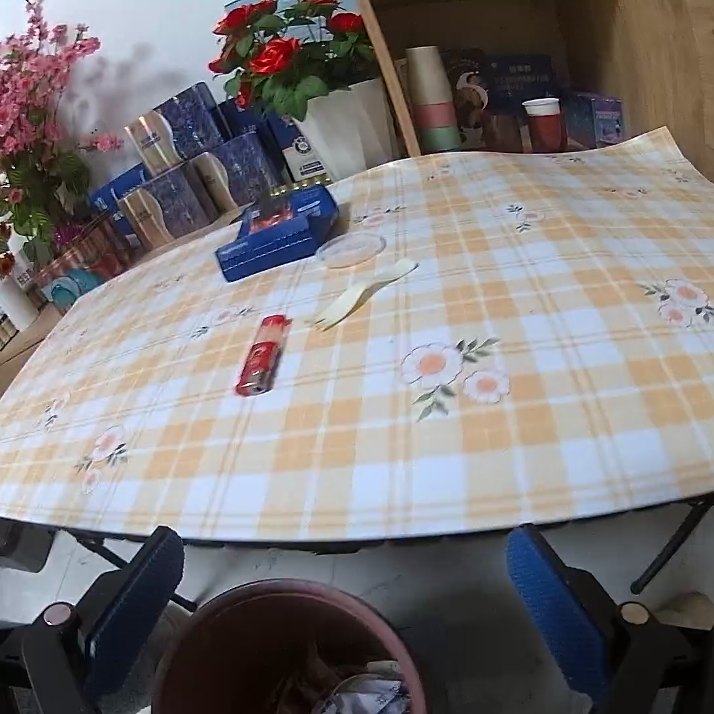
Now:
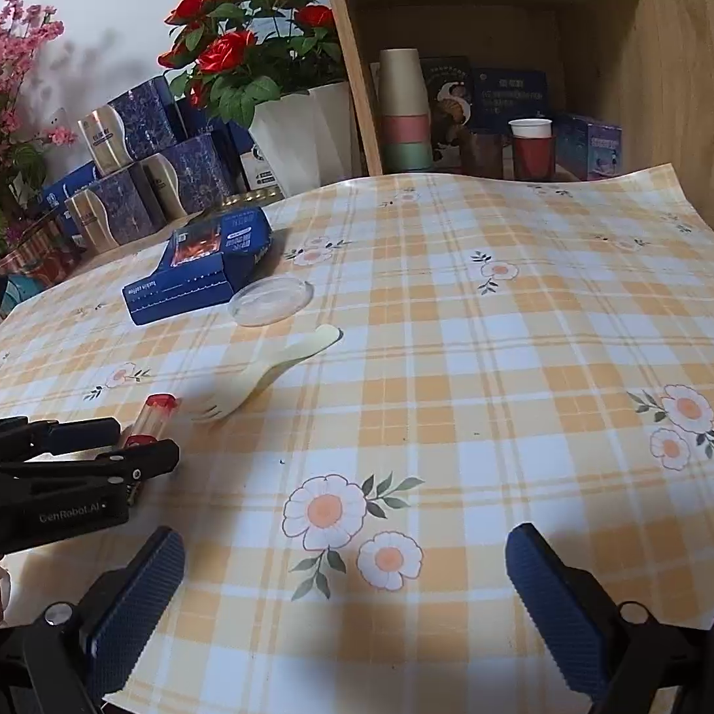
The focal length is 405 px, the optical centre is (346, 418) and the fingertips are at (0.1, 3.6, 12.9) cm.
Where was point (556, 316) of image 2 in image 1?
[577, 241]
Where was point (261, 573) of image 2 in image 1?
[389, 409]
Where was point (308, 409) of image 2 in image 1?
[403, 309]
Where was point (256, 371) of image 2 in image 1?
[354, 292]
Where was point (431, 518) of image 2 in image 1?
[511, 359]
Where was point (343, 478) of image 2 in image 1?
[441, 344]
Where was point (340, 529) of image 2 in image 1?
[447, 372]
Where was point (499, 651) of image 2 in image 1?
[580, 434]
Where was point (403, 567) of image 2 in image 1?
[498, 388]
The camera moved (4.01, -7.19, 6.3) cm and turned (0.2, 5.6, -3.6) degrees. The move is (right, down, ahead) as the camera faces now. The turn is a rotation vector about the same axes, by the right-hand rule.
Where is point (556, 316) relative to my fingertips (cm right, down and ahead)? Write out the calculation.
Same point in image 1: (577, 241)
Lens distortion: too large to triangulate
Depth by eye ≈ 24.3 cm
Right of the camera ≈ 14.3 cm
Down from the camera ≈ -7.0 cm
Offset = (right, down, depth) − fingertips = (14.3, -7.0, 24.3) − (0.1, 3.6, 12.9) = (14.2, -10.6, 11.4) cm
Between the fingers? no
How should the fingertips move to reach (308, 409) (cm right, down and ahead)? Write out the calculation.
Same point in image 1: (403, 309)
Lens distortion: small
Without the rotation = (403, 309) rotated by (-0.2, -5.6, 3.6) degrees = (370, 314)
Parallax in y = 314 − 409 = -95 px
Pixels from centre = 314 − 418 = -104 px
Depth = (focal length × move down − pixels from centre × move ahead) / parallax = (405 × (-7.19) − (-104) × 6.3) / (-95) = (-2911.95 − (-655.2)) / (-95) = -2256.75 / (-95) = 23.8 cm
Right of the camera = (x − centre x) × depth / focal length = (308 − 346) × 23.8 / 405 = -2.2 cm
Down from the camera = (y − centre y) × depth / focal length = (409 − 418) × 23.8 / 405 = -0.5 cm
Offset = (right, down, depth) − fingertips = (-2.2, -0.5, 23.8) − (0.1, 3.6, 12.9) = (-2.3, -4.1, 10.9) cm
Between the fingers? no
